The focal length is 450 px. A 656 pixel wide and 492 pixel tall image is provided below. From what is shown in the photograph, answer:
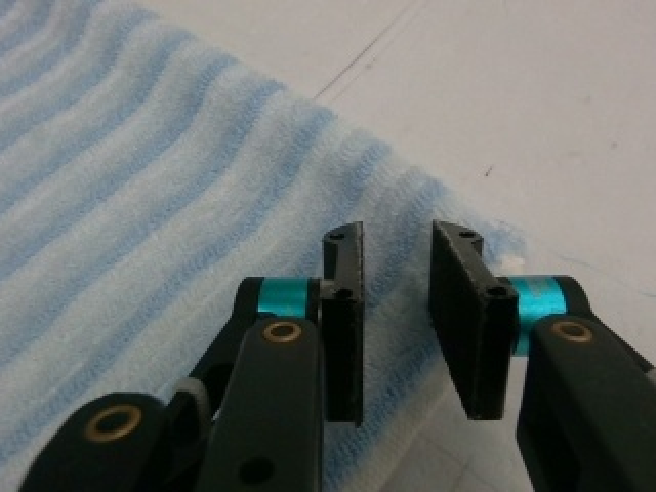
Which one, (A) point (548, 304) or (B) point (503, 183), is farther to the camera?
(B) point (503, 183)

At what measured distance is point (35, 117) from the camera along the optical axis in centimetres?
14.8

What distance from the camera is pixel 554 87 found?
140 mm

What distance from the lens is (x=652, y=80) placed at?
0.139 meters

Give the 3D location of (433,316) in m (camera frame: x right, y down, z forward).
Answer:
(0.022, 0.015, 0.091)

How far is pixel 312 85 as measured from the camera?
14.7 centimetres

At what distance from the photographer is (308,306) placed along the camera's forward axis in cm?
7.7

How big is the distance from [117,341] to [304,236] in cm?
5.2

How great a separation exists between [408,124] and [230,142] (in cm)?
5.4

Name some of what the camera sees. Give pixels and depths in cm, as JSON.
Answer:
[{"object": "towel", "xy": [105, 185], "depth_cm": 13.4}]

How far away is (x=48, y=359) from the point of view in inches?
4.38

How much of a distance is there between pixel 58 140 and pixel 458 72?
5.11 inches

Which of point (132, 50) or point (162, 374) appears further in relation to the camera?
point (132, 50)

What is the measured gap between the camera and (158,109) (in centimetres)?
13.7

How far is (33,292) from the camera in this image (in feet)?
0.392

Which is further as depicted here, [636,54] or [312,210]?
[636,54]

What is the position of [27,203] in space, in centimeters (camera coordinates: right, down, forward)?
(-8.6, -1.2, 13.2)

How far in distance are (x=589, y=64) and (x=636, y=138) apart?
1.28 inches
